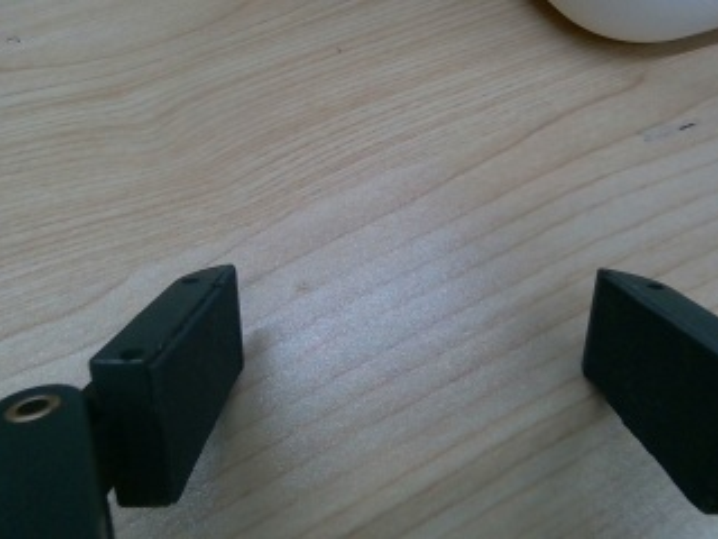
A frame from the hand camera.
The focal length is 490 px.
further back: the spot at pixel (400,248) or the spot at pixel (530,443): spot at pixel (400,248)
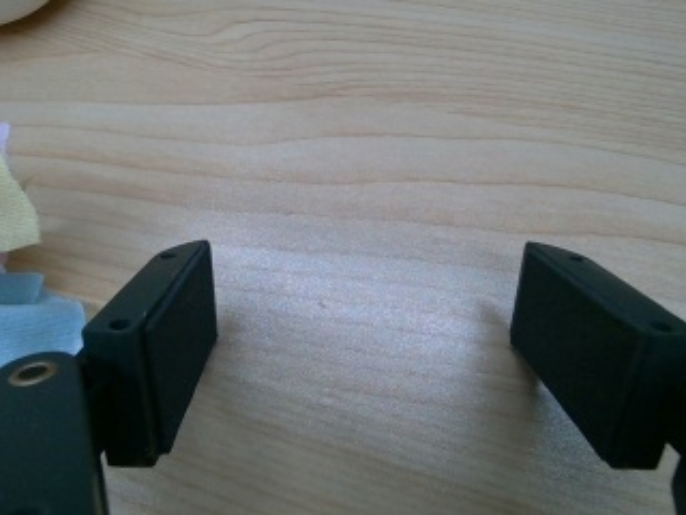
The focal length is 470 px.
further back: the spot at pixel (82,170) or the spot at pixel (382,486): spot at pixel (82,170)
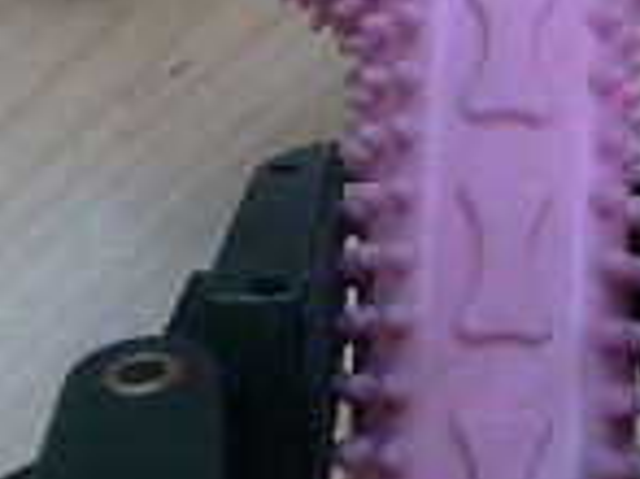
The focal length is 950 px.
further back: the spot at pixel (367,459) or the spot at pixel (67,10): spot at pixel (67,10)
